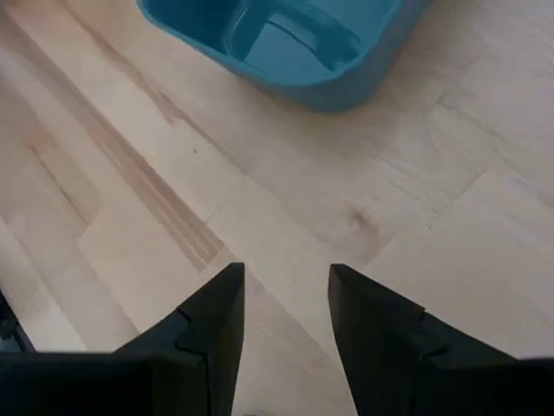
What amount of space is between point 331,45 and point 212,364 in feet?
0.754

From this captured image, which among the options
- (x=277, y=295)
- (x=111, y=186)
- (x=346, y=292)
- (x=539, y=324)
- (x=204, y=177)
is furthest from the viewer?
(x=111, y=186)

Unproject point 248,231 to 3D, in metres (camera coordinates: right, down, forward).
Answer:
(-0.019, 0.016, 0.249)

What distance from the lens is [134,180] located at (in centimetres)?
28.4

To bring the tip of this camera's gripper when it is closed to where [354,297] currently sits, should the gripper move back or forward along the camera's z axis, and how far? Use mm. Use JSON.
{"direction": "back", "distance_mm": 24}

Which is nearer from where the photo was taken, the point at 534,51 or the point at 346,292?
the point at 346,292

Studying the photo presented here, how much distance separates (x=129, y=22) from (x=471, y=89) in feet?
0.861

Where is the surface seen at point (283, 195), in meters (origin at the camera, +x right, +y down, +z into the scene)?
(0.004, -0.008, 0.244)

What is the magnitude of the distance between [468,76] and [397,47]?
0.042 metres

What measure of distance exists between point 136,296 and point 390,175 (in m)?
0.197

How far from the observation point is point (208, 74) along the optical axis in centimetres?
27.3

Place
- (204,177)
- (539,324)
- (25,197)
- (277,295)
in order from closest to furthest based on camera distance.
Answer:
(539,324), (277,295), (204,177), (25,197)

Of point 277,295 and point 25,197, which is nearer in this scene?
point 277,295

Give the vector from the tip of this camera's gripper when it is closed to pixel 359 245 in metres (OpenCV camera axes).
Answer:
(0.045, 0.003, 0.116)

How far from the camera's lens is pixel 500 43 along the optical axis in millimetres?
214

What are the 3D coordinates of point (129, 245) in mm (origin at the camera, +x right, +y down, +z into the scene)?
(-113, 29, 278)

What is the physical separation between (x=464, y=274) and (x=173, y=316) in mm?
183

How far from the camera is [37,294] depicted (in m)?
0.304

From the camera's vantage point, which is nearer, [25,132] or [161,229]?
[161,229]

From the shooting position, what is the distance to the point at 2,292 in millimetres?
317

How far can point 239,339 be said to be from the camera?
0.288 feet

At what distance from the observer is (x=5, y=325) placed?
30.9 centimetres

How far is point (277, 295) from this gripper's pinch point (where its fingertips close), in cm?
13.4

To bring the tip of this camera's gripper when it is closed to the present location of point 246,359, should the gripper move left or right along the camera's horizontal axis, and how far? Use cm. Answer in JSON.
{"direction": "left", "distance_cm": 2.3}

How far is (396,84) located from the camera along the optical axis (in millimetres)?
229

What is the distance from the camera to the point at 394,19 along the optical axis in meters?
0.168

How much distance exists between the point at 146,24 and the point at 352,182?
0.697 ft
